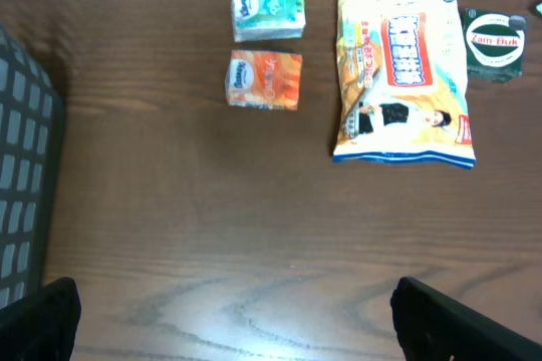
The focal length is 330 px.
**Suppose the small dark green packet @ (494, 29) got nudged directly toward the orange Kleenex pack. Would it move to the right or left in the image?**
Left.

**To grab the small dark green packet @ (494, 29), should the operator jog the gripper to the left or right, as seen in the camera image?**
Right.

